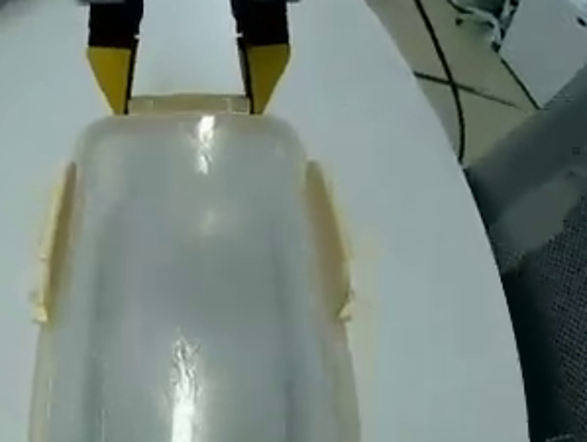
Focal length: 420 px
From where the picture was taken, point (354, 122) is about 34.9 cm away.
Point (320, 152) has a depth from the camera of 31.6 cm.
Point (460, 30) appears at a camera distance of 278.3 cm.
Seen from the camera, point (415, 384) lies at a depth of 21.9 cm.
